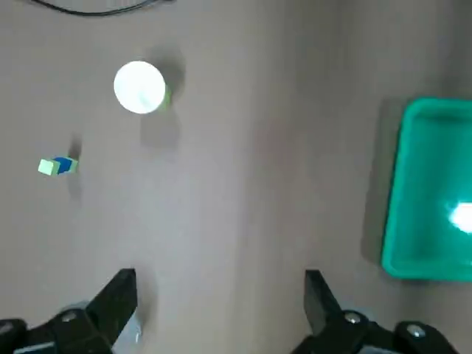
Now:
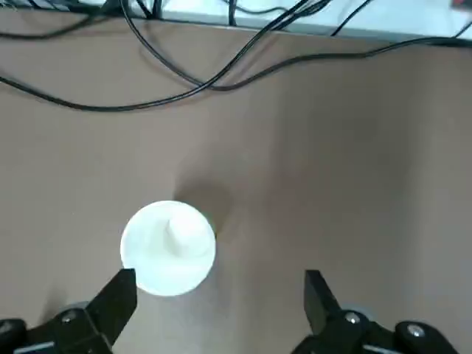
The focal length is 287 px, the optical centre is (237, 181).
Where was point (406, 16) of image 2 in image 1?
out of view
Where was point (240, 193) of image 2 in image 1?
[184, 69]
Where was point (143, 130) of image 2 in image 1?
[119, 29]
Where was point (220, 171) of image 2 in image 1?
[171, 56]
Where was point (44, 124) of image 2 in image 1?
[50, 26]
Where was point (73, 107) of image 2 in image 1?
[69, 13]
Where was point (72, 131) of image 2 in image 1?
[71, 31]
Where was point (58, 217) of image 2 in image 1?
[70, 90]
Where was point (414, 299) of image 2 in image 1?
[288, 130]
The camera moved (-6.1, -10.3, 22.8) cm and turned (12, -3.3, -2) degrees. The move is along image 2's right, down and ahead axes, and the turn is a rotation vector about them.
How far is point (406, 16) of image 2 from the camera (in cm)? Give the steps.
Same point in image 1: out of view, so can't triangulate
Depth ≈ 31.7 cm
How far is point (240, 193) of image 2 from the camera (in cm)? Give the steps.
Same point in image 1: (184, 69)
Lens distortion: small
With the camera's turn undone = (184, 69) rotated by (-12, 3.3, 2) degrees = (206, 133)
Shift in y = 133 - 193 = -60 px
Pixels from centre = 133 - 181 = -48 px
Depth = (focal length · move down - pixels from centre · move ahead) / shift = (287 · (-10.3) - (-48) · 22.8) / (-60) = (-2956.1 - (-1094.4)) / (-60) = -1861.7 / (-60) = 31.0 cm
